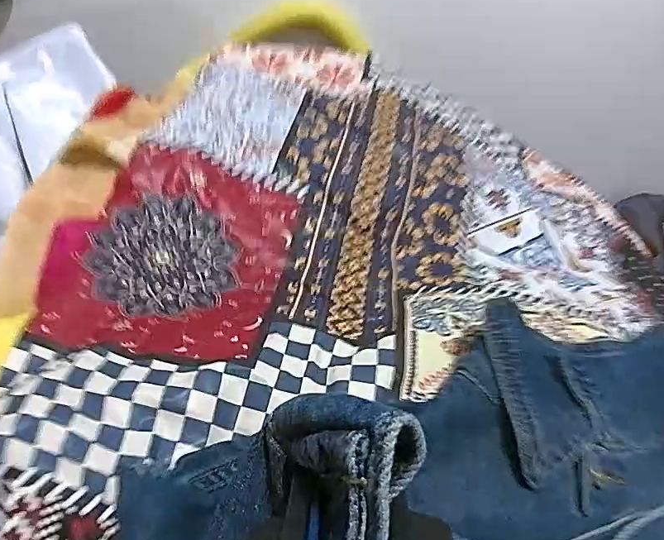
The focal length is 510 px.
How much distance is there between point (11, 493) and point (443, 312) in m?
0.30

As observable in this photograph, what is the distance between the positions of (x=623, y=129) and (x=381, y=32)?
771 mm

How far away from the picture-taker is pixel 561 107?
1313 millimetres

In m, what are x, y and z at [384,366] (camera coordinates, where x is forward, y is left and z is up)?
(0.299, -0.031, -0.058)

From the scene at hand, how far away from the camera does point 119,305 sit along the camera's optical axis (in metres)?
0.33

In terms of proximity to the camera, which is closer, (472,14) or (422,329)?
(422,329)

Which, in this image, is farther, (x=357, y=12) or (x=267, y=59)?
(x=357, y=12)

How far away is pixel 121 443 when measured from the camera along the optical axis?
0.24 metres

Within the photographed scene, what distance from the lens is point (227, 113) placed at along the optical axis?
18.12 inches

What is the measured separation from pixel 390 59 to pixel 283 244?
3.393 ft

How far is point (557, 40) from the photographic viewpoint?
118.5 cm

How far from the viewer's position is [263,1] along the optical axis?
117.7 cm

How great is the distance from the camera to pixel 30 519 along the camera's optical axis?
0.20m

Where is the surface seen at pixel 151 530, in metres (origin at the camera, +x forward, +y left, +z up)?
(0.197, 0.083, -0.114)

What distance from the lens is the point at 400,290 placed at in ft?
1.32

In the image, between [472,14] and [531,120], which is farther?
[531,120]

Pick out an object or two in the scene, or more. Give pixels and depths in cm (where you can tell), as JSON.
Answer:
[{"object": "patchwork bedspread", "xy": [215, 263], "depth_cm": 38.4}, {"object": "blue denim jacket", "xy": [612, 528]}]

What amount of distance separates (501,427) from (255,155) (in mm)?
310
